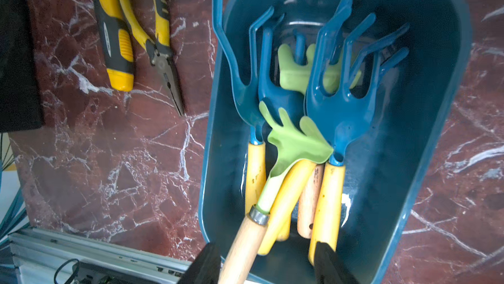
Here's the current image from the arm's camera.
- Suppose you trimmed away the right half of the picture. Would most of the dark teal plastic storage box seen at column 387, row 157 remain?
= no
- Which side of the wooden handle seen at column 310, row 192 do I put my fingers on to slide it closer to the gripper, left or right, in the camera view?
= right
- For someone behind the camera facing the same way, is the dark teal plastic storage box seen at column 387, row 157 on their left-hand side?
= no
